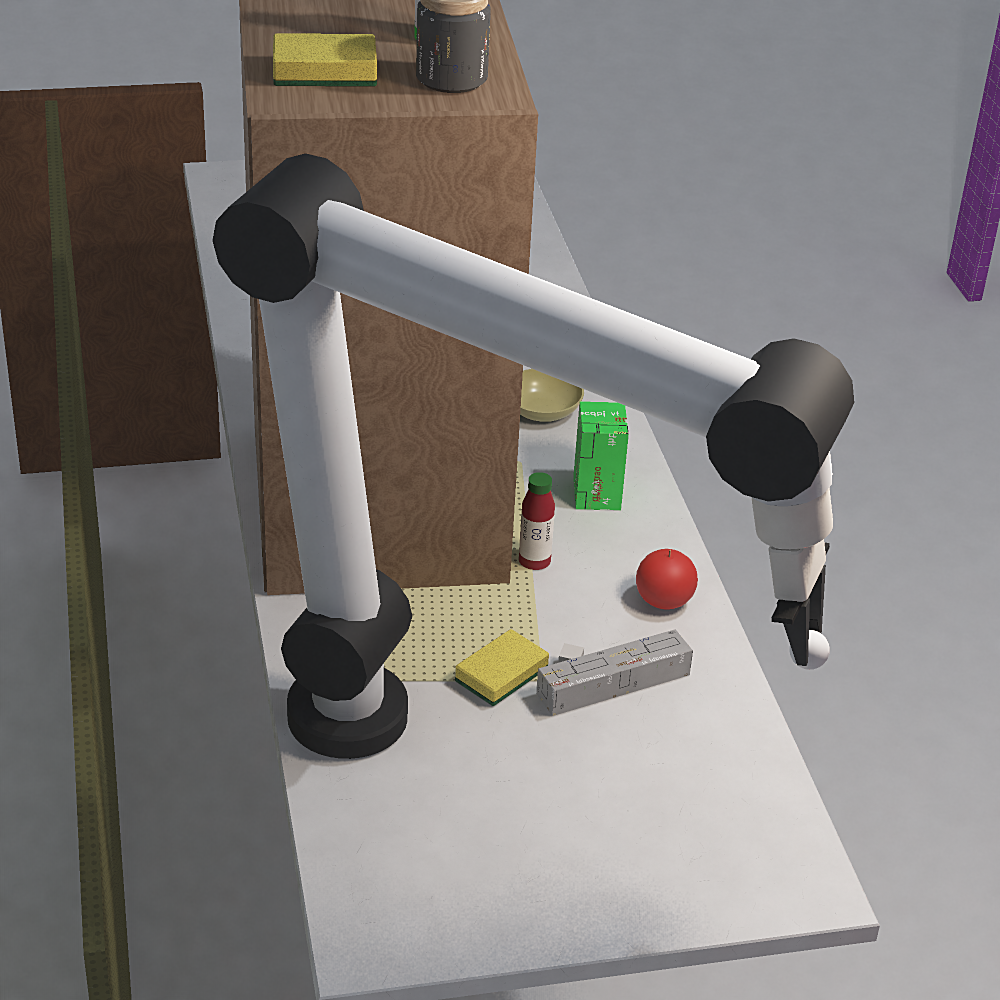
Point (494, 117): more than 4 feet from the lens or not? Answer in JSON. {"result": true}
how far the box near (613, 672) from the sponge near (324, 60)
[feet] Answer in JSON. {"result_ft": 2.6}
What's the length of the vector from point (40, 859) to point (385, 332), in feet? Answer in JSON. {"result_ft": 4.5}
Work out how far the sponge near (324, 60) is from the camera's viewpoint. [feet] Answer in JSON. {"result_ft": 7.1}
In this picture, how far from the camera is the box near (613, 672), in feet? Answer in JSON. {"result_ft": 7.7}
